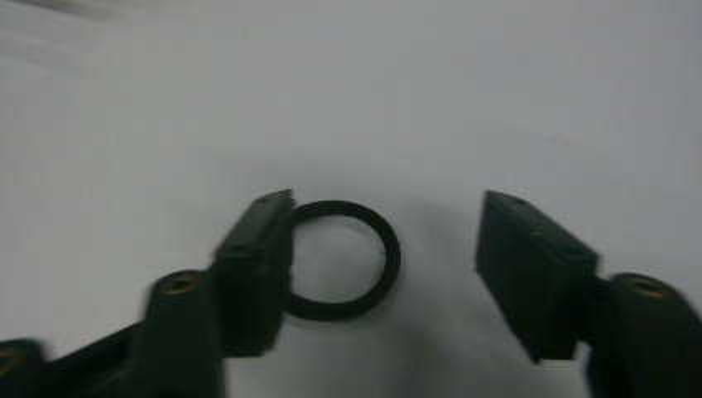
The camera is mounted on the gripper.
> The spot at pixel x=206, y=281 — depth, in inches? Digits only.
2.6
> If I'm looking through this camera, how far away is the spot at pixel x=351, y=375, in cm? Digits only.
11.6
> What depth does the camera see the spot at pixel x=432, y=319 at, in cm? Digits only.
12.5
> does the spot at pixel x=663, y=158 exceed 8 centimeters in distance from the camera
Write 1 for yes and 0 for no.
1
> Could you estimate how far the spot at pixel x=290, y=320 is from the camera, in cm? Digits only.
12.4
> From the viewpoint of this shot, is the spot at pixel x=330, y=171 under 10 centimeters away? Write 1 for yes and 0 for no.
0
